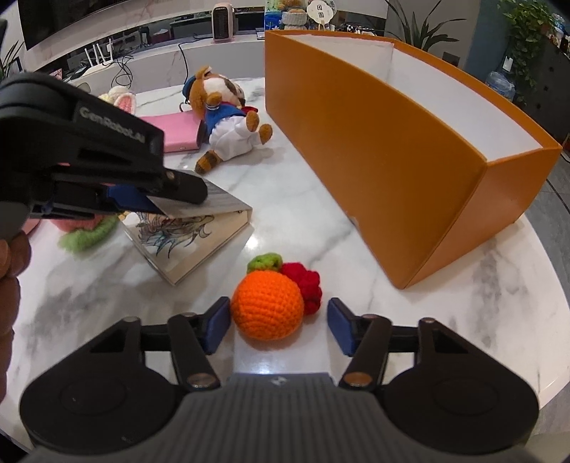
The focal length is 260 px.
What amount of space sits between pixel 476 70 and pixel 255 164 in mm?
2358

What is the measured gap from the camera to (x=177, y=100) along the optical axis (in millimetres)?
377

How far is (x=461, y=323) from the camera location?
0.528 ft

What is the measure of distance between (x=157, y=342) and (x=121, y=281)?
0.12m

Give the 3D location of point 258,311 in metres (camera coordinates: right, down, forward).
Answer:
(-0.011, 0.037, 0.133)

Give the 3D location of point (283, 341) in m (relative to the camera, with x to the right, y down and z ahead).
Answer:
(0.002, 0.063, 0.159)

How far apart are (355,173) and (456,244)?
0.295ft

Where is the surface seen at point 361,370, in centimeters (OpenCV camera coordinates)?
(2.2, 3.4, 6.2)

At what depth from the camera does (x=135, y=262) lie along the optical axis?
0.627ft

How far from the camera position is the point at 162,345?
0.279ft

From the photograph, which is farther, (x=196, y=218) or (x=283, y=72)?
(x=283, y=72)

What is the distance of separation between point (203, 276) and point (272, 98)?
0.777ft

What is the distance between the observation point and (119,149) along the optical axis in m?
0.08

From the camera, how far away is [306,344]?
15.8 centimetres

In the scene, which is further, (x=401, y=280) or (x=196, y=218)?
(x=196, y=218)

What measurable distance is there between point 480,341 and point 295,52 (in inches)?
11.65

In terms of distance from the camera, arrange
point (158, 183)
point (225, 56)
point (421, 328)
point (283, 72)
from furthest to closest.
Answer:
point (225, 56) > point (283, 72) > point (158, 183) > point (421, 328)

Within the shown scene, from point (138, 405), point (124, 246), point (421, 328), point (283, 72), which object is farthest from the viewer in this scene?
point (283, 72)

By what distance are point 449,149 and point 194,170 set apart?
0.23 metres

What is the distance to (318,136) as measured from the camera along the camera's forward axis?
0.738 feet

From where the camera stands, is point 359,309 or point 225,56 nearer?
point 359,309

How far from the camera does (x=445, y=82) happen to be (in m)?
0.25

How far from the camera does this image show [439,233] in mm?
127
